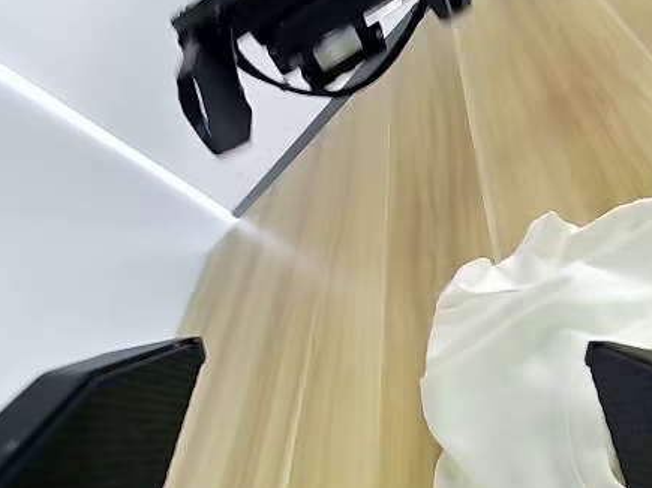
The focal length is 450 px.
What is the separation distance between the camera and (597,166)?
319 mm

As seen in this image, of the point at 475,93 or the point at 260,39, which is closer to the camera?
the point at 260,39

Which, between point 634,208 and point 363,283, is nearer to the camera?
point 634,208

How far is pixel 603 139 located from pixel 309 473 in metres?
0.363

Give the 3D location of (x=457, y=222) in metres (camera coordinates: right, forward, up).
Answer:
(0.123, 0.416, 0.021)

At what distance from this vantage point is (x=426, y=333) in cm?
36.2

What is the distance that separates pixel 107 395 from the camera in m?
0.070

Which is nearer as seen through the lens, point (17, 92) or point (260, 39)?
point (260, 39)

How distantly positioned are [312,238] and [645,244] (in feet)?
1.514

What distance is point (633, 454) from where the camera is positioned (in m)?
0.071

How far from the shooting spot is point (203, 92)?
19.0 cm

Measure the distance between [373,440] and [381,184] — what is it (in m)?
0.333

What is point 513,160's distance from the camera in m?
0.402

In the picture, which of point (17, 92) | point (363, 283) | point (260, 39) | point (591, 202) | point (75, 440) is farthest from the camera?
point (17, 92)

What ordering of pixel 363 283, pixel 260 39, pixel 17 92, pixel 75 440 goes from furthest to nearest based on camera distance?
pixel 17 92, pixel 363 283, pixel 260 39, pixel 75 440

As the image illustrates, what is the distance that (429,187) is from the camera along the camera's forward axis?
19.27 inches

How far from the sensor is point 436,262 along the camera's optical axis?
40.6cm

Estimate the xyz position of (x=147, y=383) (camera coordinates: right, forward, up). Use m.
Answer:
(-0.030, 0.079, -0.024)

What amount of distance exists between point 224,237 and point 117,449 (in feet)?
3.275

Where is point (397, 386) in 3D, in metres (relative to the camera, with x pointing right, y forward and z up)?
(0.058, 0.355, -0.117)

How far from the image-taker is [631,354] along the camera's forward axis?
7.3 centimetres

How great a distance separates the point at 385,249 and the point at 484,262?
154 mm

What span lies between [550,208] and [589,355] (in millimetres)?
272
